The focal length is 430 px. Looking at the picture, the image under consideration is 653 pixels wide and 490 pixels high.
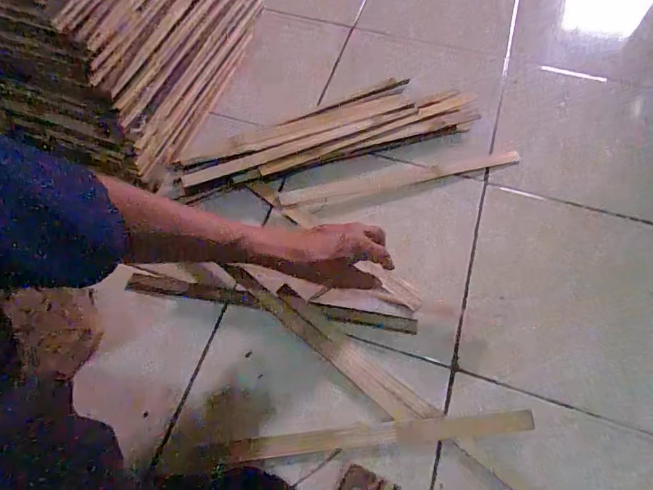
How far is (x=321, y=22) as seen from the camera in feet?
2.757

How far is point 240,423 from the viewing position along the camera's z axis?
0.510m

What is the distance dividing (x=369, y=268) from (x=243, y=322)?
7.08 inches

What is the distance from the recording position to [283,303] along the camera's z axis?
0.567m

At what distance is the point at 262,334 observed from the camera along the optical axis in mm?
557

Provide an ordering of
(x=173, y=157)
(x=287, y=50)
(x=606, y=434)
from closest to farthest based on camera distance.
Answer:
(x=606, y=434)
(x=173, y=157)
(x=287, y=50)

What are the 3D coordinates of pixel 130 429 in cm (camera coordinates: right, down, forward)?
(-22.6, 21.2, 49.4)

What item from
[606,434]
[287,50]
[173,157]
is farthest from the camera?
[287,50]

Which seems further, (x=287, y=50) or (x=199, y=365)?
(x=287, y=50)

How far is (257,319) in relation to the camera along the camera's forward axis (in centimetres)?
56.2

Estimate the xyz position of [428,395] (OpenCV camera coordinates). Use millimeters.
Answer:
(121, 179, 519)

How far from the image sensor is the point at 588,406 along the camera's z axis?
0.525 meters

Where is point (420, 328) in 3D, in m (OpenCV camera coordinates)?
(0.118, 0.106, 0.554)

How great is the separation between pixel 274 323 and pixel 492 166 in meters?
0.409

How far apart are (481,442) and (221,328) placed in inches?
13.22

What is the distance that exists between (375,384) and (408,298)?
115mm

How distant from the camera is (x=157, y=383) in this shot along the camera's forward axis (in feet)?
1.723

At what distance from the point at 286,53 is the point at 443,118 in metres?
0.385

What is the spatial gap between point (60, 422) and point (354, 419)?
31.5cm

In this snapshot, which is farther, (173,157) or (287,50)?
(287,50)

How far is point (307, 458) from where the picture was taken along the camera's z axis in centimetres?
48.5

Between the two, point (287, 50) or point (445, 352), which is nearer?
point (445, 352)

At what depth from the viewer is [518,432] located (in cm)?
49.0
